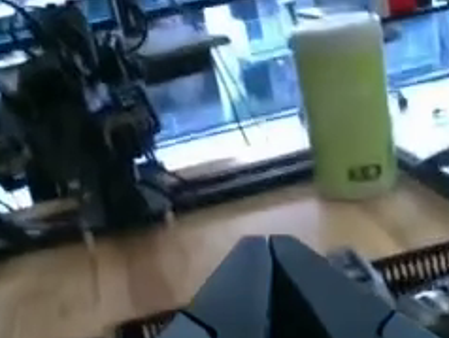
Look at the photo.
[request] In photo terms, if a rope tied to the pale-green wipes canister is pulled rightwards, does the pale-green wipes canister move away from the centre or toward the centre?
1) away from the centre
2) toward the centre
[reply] 1)
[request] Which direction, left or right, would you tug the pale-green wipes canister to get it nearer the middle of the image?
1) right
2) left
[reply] 2)
